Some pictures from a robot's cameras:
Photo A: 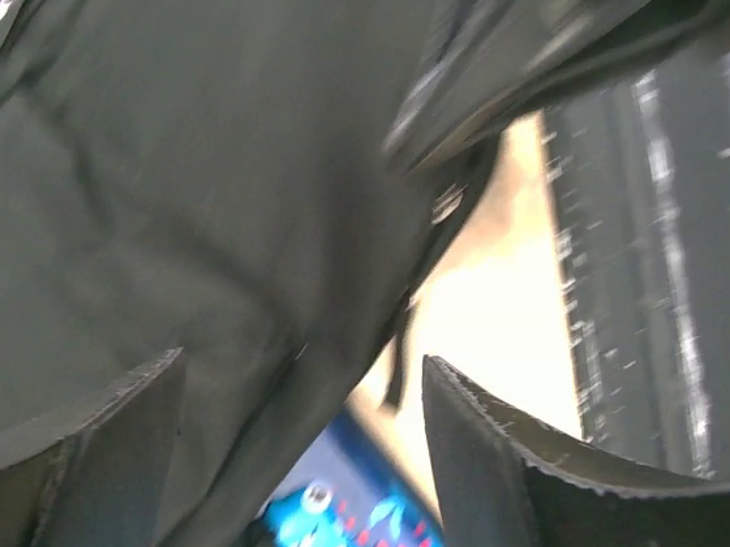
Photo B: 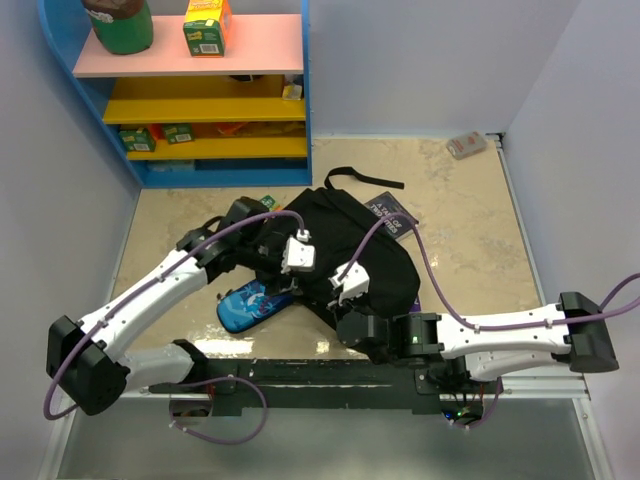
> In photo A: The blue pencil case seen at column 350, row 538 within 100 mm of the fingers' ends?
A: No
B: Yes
A
